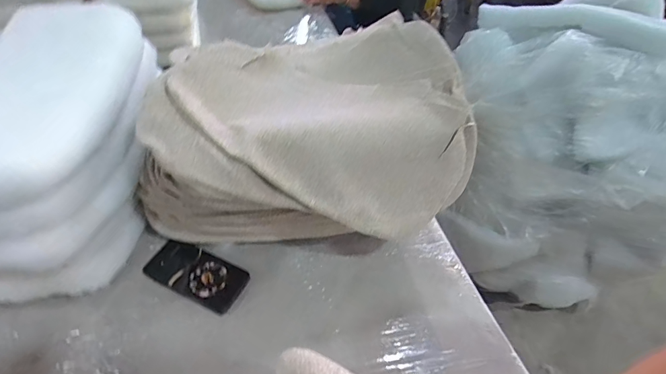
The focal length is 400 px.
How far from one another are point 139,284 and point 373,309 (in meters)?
0.38

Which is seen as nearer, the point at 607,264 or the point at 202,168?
the point at 202,168

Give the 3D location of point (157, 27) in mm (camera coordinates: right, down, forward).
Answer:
(-425, -386, 959)

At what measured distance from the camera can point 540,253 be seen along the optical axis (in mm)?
1181

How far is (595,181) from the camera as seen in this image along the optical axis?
1101 millimetres

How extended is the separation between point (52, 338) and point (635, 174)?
1342 millimetres

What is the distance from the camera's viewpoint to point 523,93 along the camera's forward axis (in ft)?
3.79

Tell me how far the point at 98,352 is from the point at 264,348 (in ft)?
0.77

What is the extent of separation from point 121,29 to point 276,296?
52.7cm

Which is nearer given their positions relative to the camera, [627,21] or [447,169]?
[447,169]

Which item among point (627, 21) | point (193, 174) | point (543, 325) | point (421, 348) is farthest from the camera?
point (543, 325)

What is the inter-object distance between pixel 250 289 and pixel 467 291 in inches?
14.00

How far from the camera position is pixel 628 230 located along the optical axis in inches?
44.34

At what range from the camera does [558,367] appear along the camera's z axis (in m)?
1.25

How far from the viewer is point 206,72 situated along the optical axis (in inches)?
23.81

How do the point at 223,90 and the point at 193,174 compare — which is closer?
the point at 193,174

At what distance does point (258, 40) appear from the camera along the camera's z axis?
4.101 feet

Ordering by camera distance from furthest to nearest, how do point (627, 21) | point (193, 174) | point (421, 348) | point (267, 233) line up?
point (627, 21), point (267, 233), point (421, 348), point (193, 174)

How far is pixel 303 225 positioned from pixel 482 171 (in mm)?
792

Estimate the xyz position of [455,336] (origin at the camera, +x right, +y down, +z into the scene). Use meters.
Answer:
(0.183, 0.224, 0.593)

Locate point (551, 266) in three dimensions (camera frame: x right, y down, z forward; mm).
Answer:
(690, 250, 1253)

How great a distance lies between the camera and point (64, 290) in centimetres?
60.0

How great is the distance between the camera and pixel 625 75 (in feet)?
3.60
